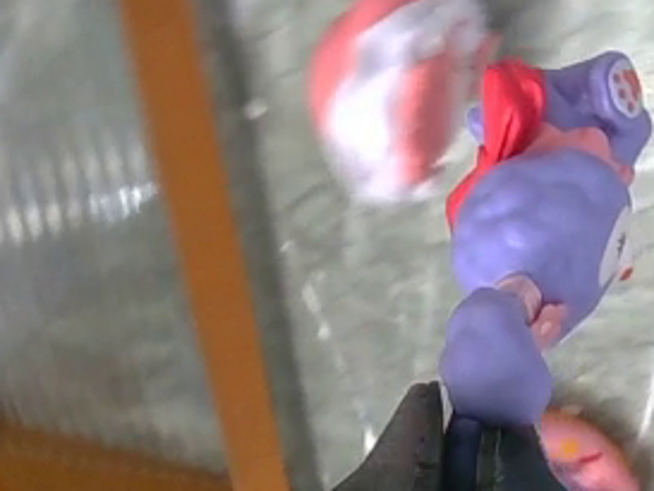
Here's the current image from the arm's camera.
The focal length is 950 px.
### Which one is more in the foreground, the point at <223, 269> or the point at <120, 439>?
the point at <223, 269>

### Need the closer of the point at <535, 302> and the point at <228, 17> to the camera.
the point at <535, 302>

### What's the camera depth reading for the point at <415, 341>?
326 mm

